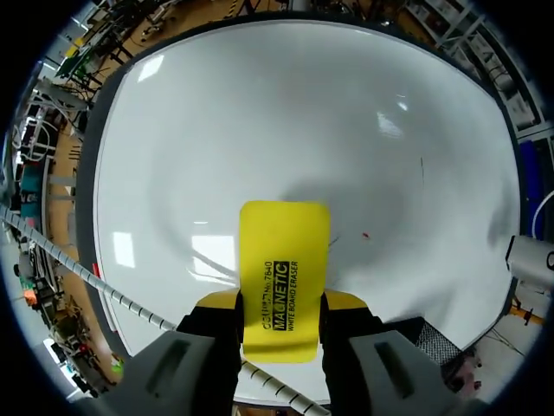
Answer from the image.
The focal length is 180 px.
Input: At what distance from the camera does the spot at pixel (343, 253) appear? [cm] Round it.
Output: around 16 cm
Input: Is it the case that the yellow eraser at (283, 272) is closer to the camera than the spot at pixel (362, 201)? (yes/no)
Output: yes
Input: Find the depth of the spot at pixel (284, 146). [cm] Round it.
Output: around 16 cm
